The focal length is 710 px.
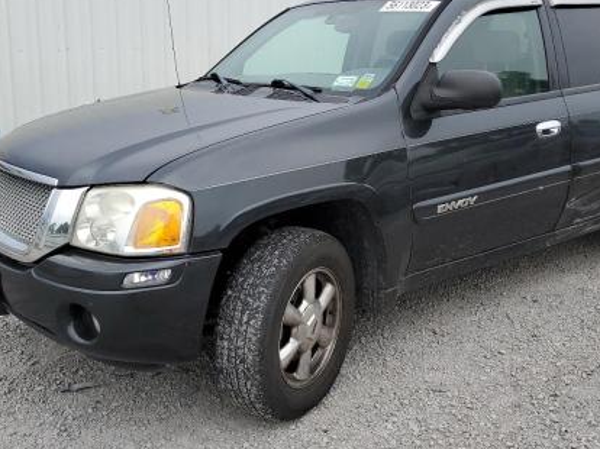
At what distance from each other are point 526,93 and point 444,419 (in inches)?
66.9

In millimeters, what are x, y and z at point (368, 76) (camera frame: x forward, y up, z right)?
(3202, 674, 312)

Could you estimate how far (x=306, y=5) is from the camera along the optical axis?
13.9ft

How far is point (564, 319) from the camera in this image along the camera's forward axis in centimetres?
387

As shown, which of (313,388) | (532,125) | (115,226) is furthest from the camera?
(532,125)

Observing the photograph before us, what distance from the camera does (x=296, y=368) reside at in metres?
2.91

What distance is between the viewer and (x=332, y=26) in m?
3.81

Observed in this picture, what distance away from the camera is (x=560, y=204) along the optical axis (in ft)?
12.4

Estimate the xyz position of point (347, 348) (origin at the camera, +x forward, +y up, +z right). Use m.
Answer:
(3.10, -0.53, 0.21)

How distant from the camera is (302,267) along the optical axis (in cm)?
273

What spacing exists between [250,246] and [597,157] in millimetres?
2220

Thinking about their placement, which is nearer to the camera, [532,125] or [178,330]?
[178,330]

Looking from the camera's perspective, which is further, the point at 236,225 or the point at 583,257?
the point at 583,257

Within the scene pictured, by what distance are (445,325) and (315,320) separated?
117 cm

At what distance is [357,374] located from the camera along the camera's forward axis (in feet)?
10.9

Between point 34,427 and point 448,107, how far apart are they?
2.15 m

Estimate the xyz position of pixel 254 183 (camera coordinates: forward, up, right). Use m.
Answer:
(2.61, 0.15, -0.17)

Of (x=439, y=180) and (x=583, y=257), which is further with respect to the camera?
(x=583, y=257)

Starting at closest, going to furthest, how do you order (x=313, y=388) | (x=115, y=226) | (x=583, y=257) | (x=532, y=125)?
(x=115, y=226), (x=313, y=388), (x=532, y=125), (x=583, y=257)

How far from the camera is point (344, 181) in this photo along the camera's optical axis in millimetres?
2836

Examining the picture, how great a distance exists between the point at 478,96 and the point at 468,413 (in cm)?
133

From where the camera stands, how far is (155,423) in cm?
296

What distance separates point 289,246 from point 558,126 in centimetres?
176
